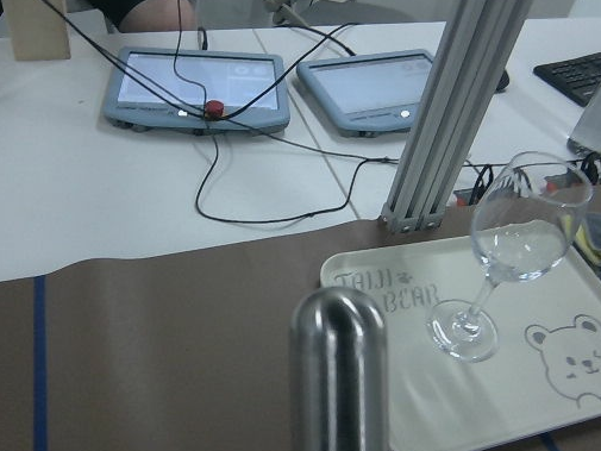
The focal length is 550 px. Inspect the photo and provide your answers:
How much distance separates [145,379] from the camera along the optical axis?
47.0cm

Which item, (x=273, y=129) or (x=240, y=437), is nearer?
(x=240, y=437)

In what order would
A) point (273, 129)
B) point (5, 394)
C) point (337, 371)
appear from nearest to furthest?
point (337, 371), point (5, 394), point (273, 129)

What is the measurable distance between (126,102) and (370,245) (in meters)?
0.510

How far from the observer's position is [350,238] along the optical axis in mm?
616

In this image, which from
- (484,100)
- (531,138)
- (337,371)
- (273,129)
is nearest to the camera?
(337,371)

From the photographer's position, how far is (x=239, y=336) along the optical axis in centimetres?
51.2

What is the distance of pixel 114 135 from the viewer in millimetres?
872

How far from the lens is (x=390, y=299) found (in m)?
0.566

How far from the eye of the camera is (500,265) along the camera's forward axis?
0.448 meters

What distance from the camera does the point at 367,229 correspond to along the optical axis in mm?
629

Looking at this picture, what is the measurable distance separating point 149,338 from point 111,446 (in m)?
0.098

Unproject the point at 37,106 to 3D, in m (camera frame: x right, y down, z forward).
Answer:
(-0.430, -0.195, 0.899)

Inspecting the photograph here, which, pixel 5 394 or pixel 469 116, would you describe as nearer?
pixel 5 394

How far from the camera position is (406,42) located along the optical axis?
1217mm

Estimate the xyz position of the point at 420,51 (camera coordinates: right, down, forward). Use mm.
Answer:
(250, -362, 1140)

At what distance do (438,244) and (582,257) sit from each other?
175mm

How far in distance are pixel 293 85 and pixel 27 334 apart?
2.310 feet

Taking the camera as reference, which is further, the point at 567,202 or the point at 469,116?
the point at 469,116

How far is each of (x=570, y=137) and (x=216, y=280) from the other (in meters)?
0.766

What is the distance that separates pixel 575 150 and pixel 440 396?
68.7 cm

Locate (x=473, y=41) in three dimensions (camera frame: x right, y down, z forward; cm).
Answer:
(15.1, -16.2, 48.0)

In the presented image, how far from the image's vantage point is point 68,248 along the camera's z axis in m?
0.700
